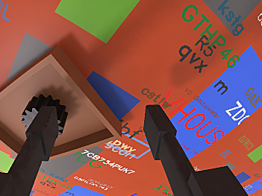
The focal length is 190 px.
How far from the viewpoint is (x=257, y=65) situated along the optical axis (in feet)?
0.482

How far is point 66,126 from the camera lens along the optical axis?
17.9 centimetres

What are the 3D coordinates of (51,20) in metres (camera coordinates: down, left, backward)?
(-0.056, 0.055, -0.117)

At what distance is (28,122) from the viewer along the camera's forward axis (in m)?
0.148

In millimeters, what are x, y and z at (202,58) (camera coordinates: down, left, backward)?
(-31, -58, -142)

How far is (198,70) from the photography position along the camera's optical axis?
14.9 centimetres

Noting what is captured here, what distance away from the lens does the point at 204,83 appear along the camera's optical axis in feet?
0.515

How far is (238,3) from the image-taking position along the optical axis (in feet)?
0.374

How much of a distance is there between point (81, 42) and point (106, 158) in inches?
5.73

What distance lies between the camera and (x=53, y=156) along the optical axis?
0.618 ft

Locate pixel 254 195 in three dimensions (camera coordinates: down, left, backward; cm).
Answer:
(23.6, -32.1, -36.1)

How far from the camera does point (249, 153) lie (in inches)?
9.19

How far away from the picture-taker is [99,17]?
12.0 centimetres

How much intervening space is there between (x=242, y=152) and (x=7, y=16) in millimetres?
312
